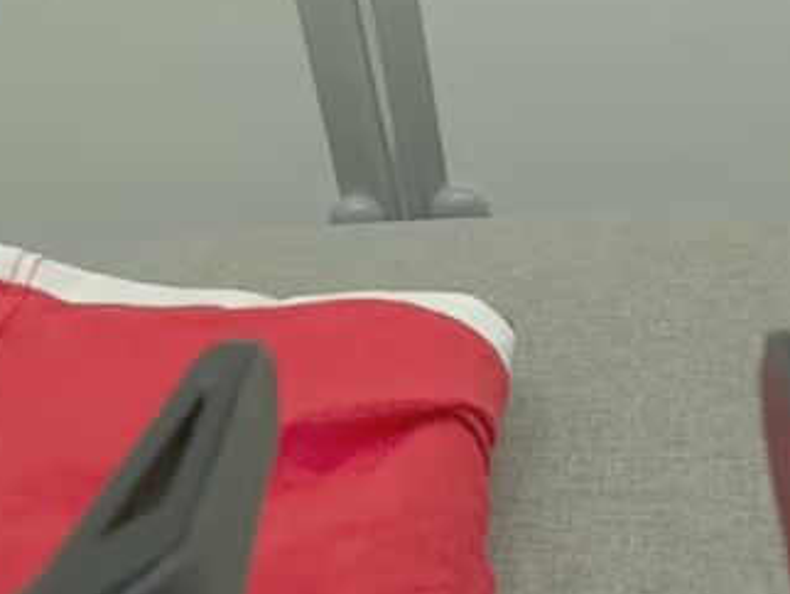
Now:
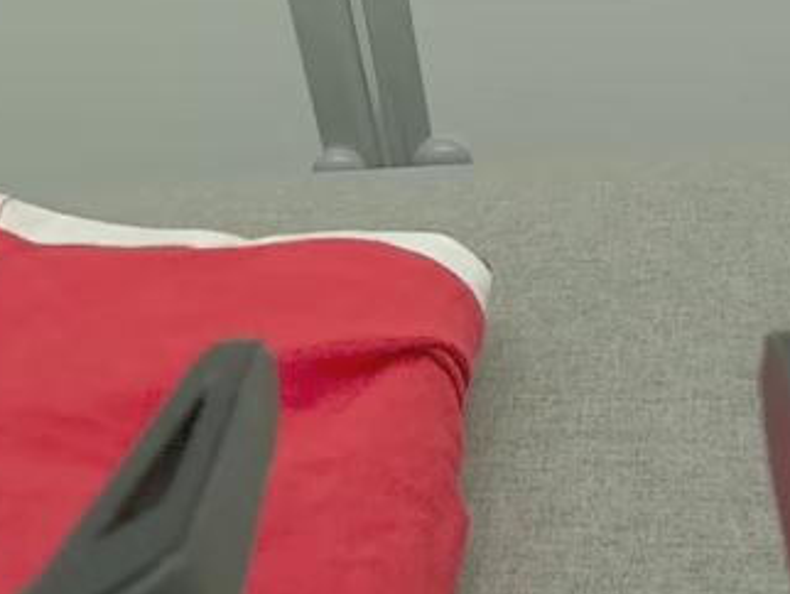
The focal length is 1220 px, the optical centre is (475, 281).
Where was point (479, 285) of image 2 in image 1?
[503, 345]
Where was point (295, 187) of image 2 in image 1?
[316, 240]
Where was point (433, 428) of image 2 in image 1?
[460, 490]
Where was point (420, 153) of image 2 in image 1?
[437, 202]
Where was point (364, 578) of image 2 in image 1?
out of view
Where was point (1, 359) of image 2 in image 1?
[35, 419]
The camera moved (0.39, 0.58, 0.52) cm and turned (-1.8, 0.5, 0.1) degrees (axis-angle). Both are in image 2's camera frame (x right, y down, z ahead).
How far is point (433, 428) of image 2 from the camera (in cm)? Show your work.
Match in image 1: (460, 490)
Lens distortion: small
Without the rotation = (460, 490) rotated by (1.8, -0.5, -0.1) degrees = (450, 451)
Parallax in y = 451 - 428 = 23 px
Pixels from centre = 451 - 281 = 170 px
Depth = (focal length * move down - pixels from centre * move ahead) / parallax = (1220 * 0.58 - 170 * 0.52) / 23 = (707.6 - 88.4) / 23 = 619.2 / 23 = 26.9 cm
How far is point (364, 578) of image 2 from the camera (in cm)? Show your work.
Match in image 1: out of view, so can't triangulate
Depth ≈ 23.6 cm
